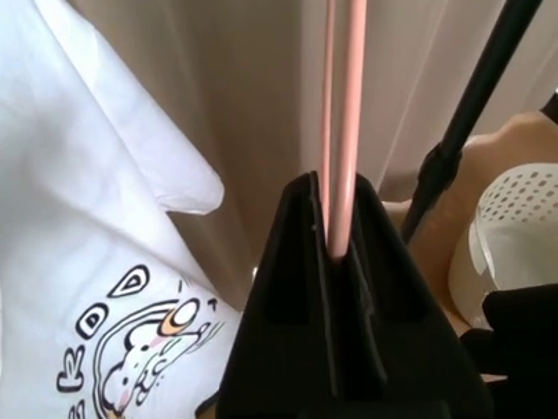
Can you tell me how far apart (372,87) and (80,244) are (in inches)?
21.61

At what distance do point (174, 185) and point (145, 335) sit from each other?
146mm

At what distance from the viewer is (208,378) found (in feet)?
2.23

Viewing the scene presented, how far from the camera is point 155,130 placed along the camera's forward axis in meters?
0.39

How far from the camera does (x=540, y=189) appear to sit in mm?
1083

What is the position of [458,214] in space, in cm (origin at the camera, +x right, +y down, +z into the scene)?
(53.3, 1.3, 132.7)

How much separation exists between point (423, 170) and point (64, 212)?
31.7cm

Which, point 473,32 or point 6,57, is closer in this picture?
point 6,57

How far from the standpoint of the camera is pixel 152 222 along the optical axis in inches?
14.87

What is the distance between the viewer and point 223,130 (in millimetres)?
630

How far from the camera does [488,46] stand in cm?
29.6

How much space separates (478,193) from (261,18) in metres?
1.11

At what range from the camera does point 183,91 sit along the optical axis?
542 millimetres

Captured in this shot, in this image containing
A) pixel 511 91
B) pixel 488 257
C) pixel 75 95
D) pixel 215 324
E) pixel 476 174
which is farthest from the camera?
pixel 476 174

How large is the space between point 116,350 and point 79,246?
156 mm

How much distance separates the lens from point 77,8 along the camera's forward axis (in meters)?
0.31

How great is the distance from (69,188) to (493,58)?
11.33 inches

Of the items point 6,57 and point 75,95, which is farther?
point 75,95

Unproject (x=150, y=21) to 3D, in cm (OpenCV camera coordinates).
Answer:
(-11.6, -17.1, 41.0)

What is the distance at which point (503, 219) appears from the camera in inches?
47.37

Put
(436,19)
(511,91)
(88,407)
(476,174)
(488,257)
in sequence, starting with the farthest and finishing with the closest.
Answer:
(476,174) → (511,91) → (488,257) → (436,19) → (88,407)

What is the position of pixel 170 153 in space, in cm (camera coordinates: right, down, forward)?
(-10.1, -5.2, 42.1)

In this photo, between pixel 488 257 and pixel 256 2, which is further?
pixel 488 257
